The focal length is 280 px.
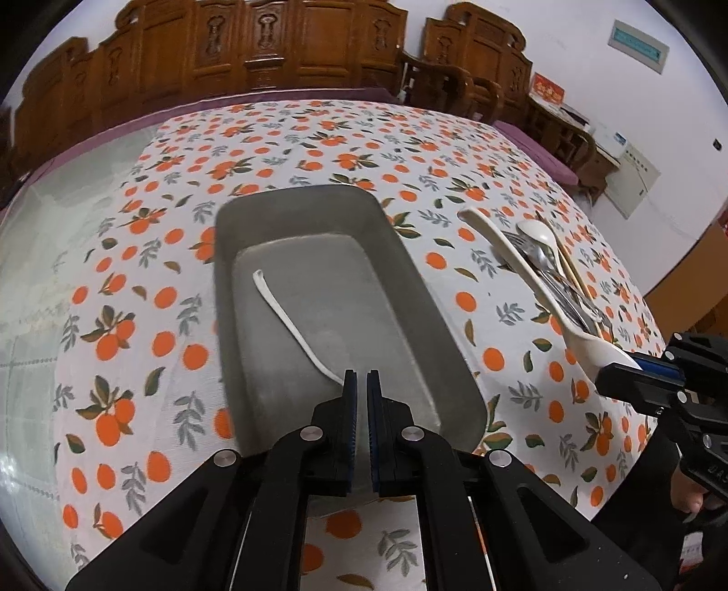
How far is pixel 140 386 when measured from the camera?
0.482 feet

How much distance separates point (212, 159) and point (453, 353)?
37.6 cm

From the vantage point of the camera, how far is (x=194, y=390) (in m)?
0.157

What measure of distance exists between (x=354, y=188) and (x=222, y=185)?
176mm

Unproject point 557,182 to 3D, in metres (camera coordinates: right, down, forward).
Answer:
(0.831, -0.545, 0.898)

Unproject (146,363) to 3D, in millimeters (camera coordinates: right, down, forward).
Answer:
(-159, 39, 157)

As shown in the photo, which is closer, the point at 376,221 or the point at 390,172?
the point at 376,221

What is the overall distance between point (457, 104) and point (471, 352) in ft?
2.599

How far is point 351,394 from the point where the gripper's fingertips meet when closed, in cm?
2.6

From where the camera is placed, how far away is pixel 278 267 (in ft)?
0.713

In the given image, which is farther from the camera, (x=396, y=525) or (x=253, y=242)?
(x=253, y=242)

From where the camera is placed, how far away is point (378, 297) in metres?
0.220

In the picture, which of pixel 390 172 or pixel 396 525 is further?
pixel 390 172

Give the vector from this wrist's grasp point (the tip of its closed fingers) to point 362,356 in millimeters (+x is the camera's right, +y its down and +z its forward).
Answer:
(-1, -3, 60)

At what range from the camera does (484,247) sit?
0.285 m

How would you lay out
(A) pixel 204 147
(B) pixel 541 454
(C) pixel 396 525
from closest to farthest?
(C) pixel 396 525, (B) pixel 541 454, (A) pixel 204 147

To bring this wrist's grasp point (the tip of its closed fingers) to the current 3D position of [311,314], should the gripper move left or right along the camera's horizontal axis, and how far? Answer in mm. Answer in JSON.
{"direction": "left", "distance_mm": 37}

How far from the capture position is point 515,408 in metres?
0.189

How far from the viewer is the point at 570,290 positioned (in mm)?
277

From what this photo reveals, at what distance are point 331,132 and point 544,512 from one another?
0.484 meters

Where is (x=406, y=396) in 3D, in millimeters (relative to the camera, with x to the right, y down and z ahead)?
(29, 59, 180)

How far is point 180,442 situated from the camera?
13.6 centimetres

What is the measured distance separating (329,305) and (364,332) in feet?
0.109

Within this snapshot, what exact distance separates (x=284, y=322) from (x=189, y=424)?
0.099 meters

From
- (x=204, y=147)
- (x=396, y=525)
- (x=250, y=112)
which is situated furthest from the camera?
(x=250, y=112)

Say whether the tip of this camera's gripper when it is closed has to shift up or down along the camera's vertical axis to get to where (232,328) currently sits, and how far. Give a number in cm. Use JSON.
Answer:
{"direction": "up", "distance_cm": 2.2}

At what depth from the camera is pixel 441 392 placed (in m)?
0.172
